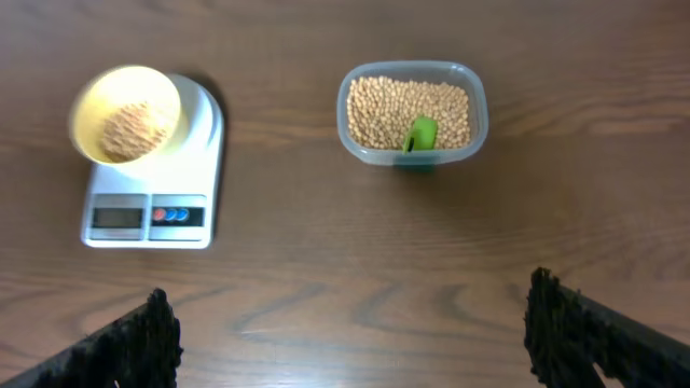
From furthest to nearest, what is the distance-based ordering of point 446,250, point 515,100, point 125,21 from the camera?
point 125,21 → point 515,100 → point 446,250

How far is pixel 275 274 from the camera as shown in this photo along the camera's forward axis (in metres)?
0.404

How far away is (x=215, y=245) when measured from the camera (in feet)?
1.367

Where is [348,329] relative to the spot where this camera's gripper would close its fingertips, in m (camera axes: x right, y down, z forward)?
(0.008, 0.115, 0.288)

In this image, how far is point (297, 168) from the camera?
44.0 cm

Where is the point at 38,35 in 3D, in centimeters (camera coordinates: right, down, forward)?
(-45.7, -23.7, 52.3)

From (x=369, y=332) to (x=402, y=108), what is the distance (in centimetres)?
25.5

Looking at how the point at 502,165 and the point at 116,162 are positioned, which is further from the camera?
the point at 502,165

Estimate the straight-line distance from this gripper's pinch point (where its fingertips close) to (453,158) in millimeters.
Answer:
305

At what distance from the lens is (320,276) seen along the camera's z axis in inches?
15.77

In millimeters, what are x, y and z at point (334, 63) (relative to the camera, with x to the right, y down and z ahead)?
(-10, -179, 484)

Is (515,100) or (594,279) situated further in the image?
(515,100)

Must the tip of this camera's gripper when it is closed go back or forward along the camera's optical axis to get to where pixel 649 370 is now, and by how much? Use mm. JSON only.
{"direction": "back", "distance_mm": 38}

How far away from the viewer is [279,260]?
0.408 m

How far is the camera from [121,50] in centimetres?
50.8

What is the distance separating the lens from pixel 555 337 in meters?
0.076

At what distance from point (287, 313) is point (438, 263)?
17.9 cm

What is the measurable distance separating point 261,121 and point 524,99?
34.4 centimetres

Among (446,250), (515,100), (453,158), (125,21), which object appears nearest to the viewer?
(453,158)

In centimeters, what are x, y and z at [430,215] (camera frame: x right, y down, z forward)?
(10.5, 2.7, 41.5)

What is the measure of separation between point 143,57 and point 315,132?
28.2 cm

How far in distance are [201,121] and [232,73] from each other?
0.103m

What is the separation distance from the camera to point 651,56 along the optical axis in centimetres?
46.4

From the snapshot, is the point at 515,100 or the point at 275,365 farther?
the point at 515,100

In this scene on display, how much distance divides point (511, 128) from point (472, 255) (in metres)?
0.171

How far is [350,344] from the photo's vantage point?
14.89 inches

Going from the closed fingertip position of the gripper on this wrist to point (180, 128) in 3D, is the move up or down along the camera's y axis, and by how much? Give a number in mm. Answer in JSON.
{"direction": "up", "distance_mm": 105}
